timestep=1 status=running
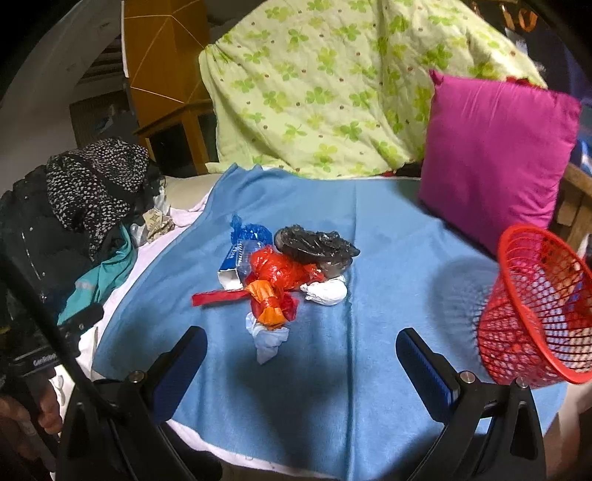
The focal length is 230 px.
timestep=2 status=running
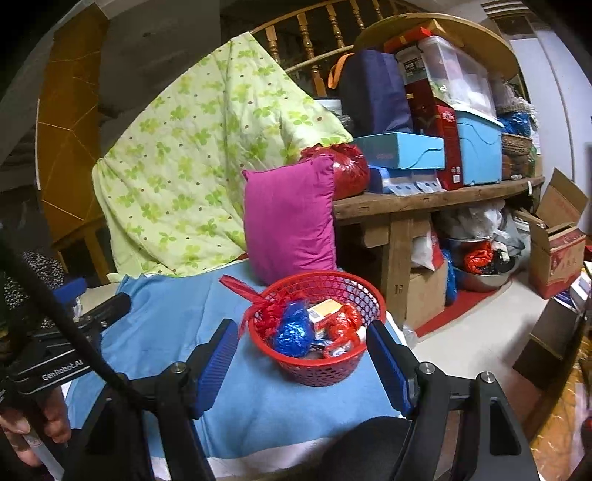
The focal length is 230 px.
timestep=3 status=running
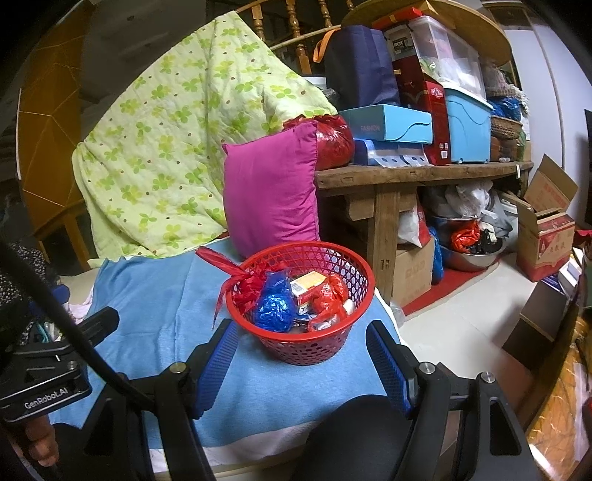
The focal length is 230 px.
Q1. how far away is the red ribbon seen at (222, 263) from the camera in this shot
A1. The distance from the camera to the red ribbon seen at (222, 263) is 38.1 cm.

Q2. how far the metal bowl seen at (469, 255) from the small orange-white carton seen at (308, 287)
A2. As the crow flies, the metal bowl seen at (469, 255) to the small orange-white carton seen at (308, 287) is 108.7 cm.

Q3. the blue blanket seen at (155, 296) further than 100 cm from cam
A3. No

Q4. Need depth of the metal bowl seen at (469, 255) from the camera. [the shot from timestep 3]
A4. The z-distance from the camera to the metal bowl seen at (469, 255) is 99.5 cm.

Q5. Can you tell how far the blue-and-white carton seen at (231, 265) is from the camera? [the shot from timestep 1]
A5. The z-distance from the camera to the blue-and-white carton seen at (231, 265) is 37.9 cm.

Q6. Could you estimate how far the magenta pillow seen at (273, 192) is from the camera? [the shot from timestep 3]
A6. The distance between the lens and the magenta pillow seen at (273, 192) is 48.8 cm.

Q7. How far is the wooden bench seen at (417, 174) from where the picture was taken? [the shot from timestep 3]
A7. The wooden bench seen at (417, 174) has a depth from the camera of 59.6 cm.

